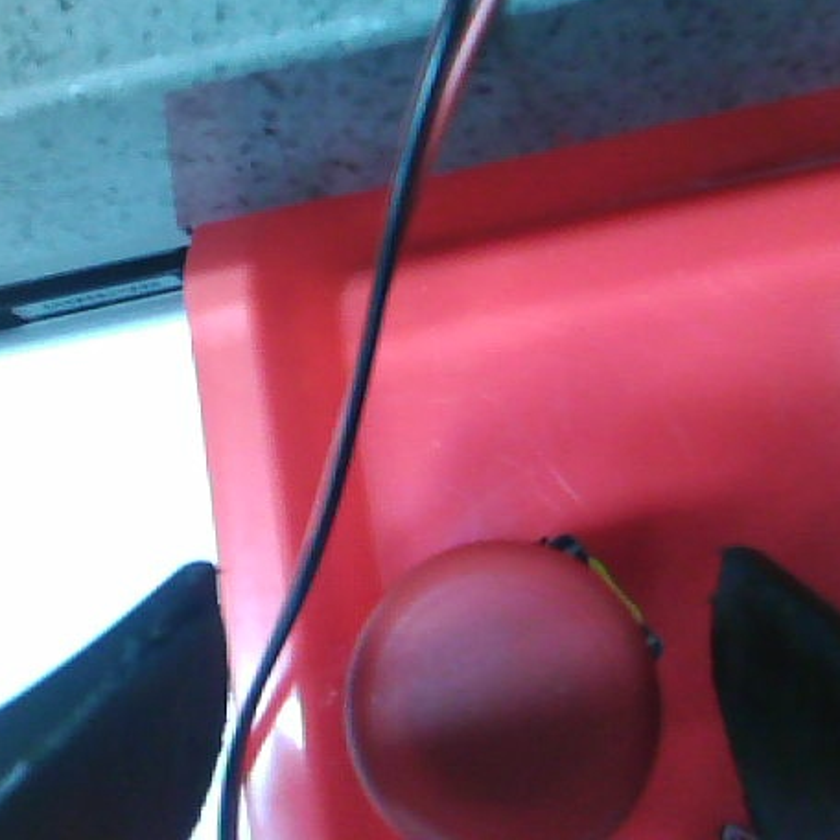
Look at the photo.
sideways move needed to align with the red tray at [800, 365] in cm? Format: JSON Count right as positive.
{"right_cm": 6.7}
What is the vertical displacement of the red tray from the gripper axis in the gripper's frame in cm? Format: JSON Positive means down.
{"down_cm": -0.6}
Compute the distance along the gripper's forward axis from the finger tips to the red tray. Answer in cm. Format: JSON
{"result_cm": 8.2}
